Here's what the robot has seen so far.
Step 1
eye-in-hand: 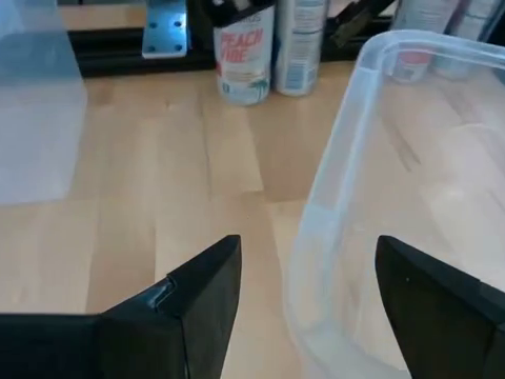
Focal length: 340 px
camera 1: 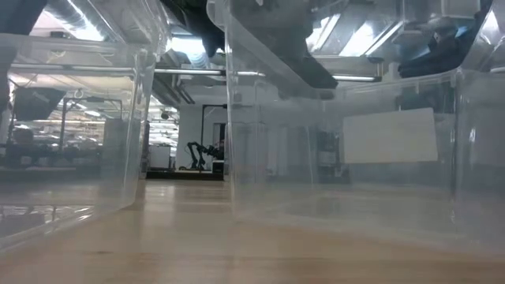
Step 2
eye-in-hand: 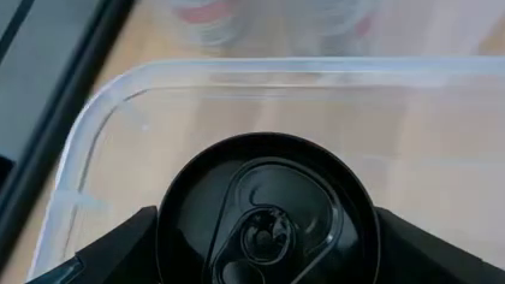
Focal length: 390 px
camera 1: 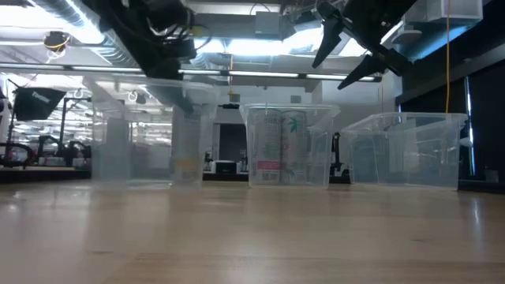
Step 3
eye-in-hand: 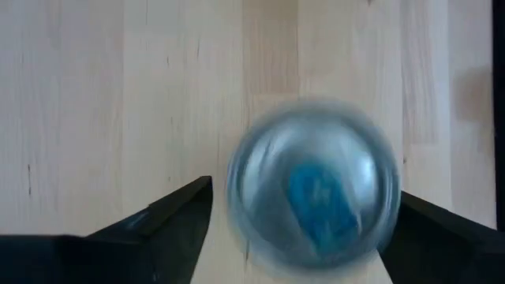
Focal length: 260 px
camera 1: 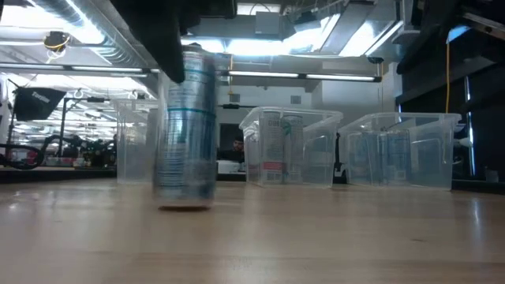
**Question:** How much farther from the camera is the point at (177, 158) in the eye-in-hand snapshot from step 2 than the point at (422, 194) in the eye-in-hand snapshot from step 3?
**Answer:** 5.9 centimetres.

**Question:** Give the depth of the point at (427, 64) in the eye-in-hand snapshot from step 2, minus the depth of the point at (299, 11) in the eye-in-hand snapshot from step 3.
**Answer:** 6.2 centimetres.

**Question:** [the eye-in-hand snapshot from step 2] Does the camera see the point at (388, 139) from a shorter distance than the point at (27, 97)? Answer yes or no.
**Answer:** Yes.

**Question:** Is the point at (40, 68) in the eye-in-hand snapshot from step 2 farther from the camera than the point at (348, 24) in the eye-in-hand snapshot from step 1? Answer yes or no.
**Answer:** Yes.

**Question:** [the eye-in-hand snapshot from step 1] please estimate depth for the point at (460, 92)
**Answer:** 40.6 centimetres.

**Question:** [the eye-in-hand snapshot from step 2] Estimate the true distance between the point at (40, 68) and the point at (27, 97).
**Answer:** 12.7 centimetres.

